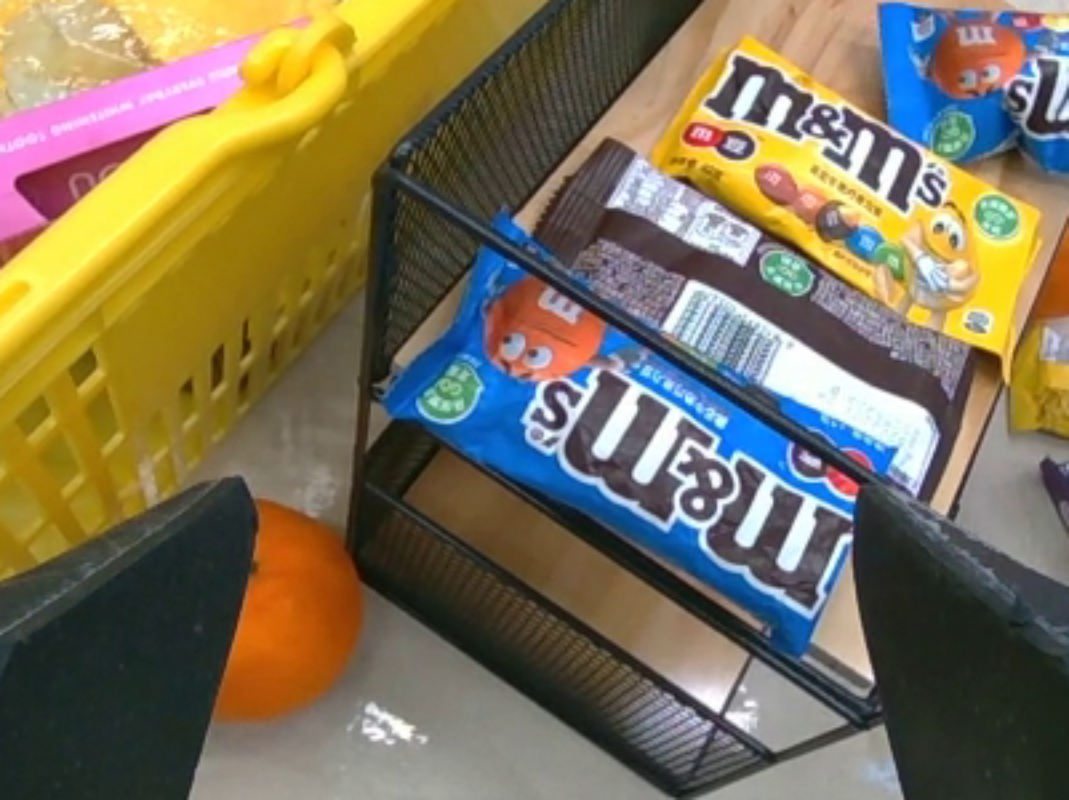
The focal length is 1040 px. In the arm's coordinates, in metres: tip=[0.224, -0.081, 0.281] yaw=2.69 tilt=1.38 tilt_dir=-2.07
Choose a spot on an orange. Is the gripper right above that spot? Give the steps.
Orange: at (283, 612)
Going straight down, the gripper lands at: (388, 782)
Offset right in the image ≈ -0.042 m
Offset up in the image ≈ 0.041 m
Image right, in the arm's axes = (cos(yaw), sin(yaw)) = (cos(2.69), sin(2.69)) = (-0.900, 0.436)
Image up, in the arm's axes = (-sin(yaw), cos(yaw)) = (-0.436, -0.900)
Move = offset right × image right + offset up × image up = -0.042 × (-0.900, 0.436) + 0.041 × (-0.436, -0.900) = (0.020, -0.055) m
New position = tip + move = (0.224, -0.081) + (0.020, -0.055) = (0.244, -0.136) m
Length of the move = √(0.020² + (-0.055)²) = 0.059 m
Lined up (within 0.02 m)? 0.059 ≥ 0.02, so no
